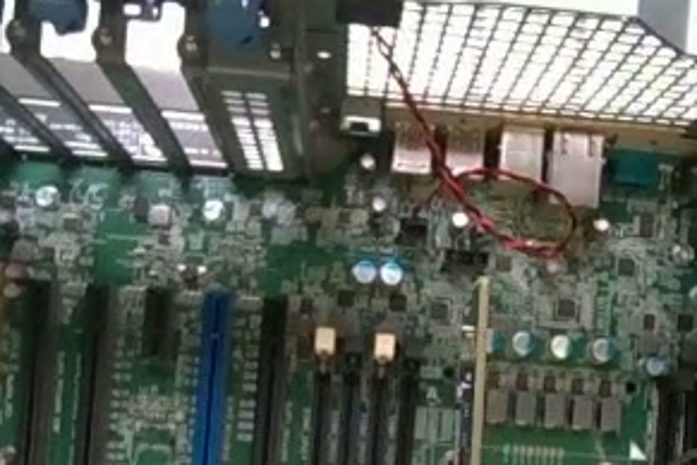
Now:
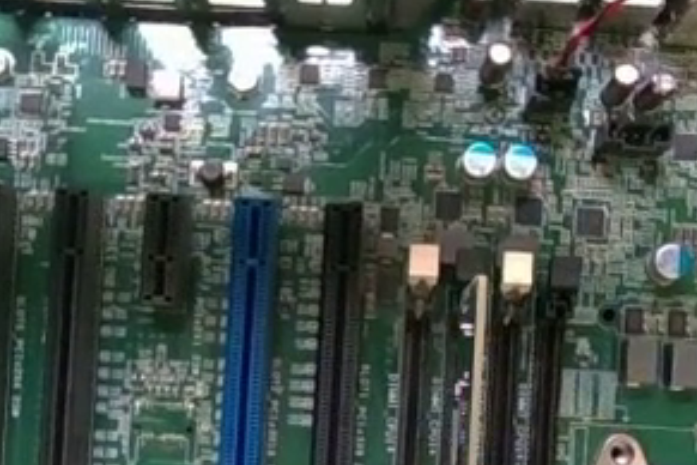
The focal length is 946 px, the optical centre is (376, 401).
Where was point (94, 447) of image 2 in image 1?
[108, 452]
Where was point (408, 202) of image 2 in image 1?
[319, 295]
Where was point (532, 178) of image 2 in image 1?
[401, 282]
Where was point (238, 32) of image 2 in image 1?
[208, 180]
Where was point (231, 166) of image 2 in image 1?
[202, 269]
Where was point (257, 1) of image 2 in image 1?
[220, 162]
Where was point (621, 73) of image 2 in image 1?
[456, 219]
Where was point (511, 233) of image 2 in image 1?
[385, 318]
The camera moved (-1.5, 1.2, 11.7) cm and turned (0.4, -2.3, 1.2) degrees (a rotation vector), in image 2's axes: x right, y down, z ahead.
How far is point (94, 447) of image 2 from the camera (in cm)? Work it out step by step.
In image 1: (108, 452)
Lens distortion: small
Without the rotation = (108, 452) rotated by (-0.4, 2.3, -1.2) degrees = (150, 463)
Shift in x = 150 - 94 = 56 px
Pixels from centre = 150 - 376 = -226 px
Depth = (focal length * move right - pixels from centre * move ahead) / shift = (946 * (-1.5) - (-226) * 11.7) / 56 = (-1419 - (-2644.2)) / 56 = 1225.2 / 56 = 21.9 cm
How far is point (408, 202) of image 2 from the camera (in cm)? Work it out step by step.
In image 1: (319, 295)
Lens distortion: small
Without the rotation = (319, 295) rotated by (-0.4, 2.3, -1.2) degrees = (355, 303)
Shift in y = 303 - 202 = 101 px
Pixels from centre = 303 - 401 = -98 px
Depth = (focal length * move down - pixels from centre * move ahead) / shift = (946 * 1.2 - (-98) * 11.7) / 101 = (1135.2 - (-1146.6)) / 101 = 2281.8 / 101 = 22.6 cm
